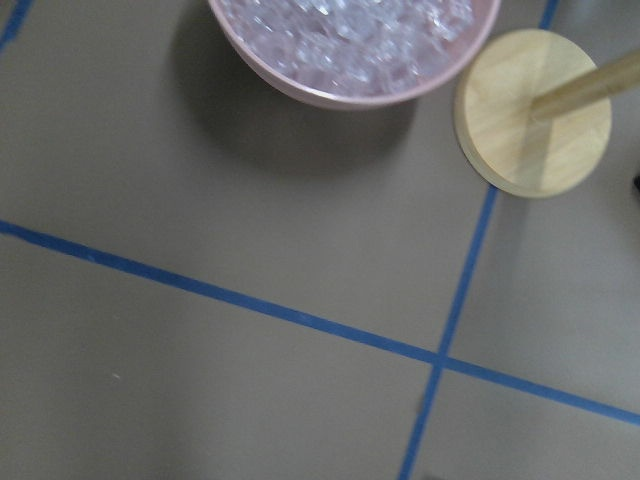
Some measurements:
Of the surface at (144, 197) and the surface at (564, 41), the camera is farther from the surface at (564, 41).
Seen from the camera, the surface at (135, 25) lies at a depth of 35.2 cm.
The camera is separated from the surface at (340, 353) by 37.0 cm.
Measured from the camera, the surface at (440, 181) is 39.2 cm away.
